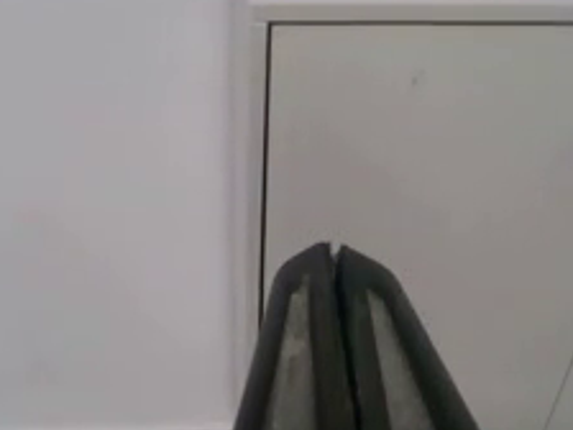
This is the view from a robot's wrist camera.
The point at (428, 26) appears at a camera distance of 0.526 metres.
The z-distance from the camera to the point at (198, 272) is 1.033 metres.
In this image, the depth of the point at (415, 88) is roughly 0.550 metres.
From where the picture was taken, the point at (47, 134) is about 0.903 metres away.
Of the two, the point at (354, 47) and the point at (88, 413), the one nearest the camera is the point at (354, 47).
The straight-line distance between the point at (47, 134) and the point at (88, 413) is 0.459 metres.
